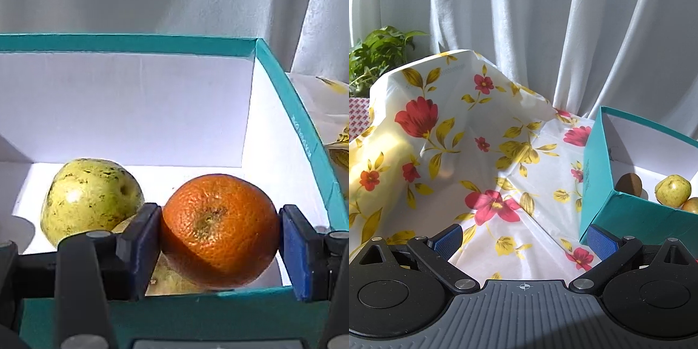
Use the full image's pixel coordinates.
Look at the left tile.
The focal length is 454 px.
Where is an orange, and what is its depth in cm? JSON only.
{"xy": [218, 231], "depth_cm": 11.5}
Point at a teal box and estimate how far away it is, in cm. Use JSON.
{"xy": [308, 136], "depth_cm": 21.0}
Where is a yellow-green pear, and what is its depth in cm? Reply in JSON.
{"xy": [90, 198], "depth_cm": 23.7}
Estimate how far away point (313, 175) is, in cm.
19.7
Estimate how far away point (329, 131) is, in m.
0.397
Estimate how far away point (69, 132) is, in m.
0.326
